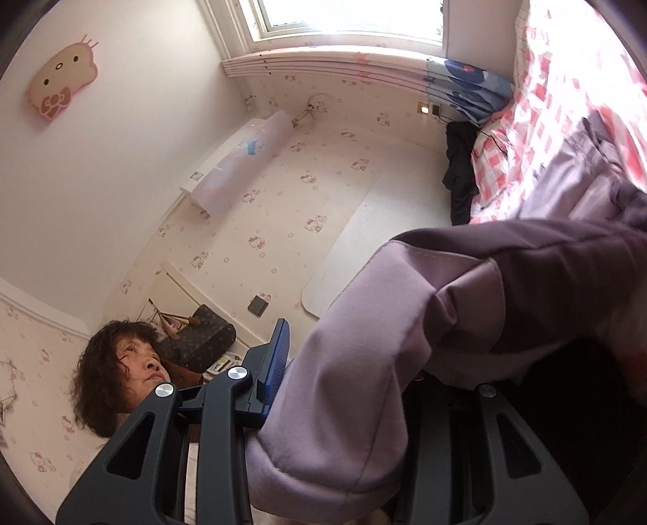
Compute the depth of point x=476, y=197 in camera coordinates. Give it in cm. 106.4 cm
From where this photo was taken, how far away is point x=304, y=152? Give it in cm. 176.1 cm
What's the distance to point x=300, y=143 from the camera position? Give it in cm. 181.8 cm
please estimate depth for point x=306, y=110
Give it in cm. 190.7 cm
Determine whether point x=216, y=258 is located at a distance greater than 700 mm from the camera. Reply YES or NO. YES
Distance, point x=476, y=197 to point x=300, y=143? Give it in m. 1.361 m
